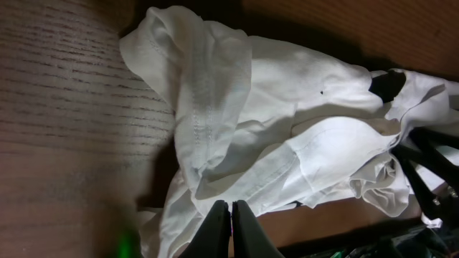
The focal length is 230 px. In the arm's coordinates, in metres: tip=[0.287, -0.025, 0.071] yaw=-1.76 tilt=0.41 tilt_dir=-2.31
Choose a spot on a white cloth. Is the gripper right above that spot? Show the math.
White cloth: at (287, 132)
Going straight down, the gripper lands at: (202, 147)
Offset right in the picture ≈ 0.063 m
Offset up in the picture ≈ -0.016 m, after correcting for the viewing angle (in raw pixels, the point is above the landing spot)
Picture right, in the arm's axes = (cos(yaw), sin(yaw)) = (cos(-1.76), sin(-1.76)) = (-0.188, -0.982)
Picture up, in the arm's axes = (-sin(yaw), cos(yaw)) = (0.982, -0.188)
Move = offset right × picture right + offset up × picture up = 0.063 × (-0.188, -0.982) + (-0.016) × (0.982, -0.188) = (-0.028, -0.059) m
Goal = tip + move = (0.287, -0.025) + (-0.028, -0.059) = (0.259, -0.084) m
Length of the move = √((-0.028)² + (-0.059)²) = 0.065 m
Lined up (within 0.02 m)? 0.065 ≥ 0.02, so no
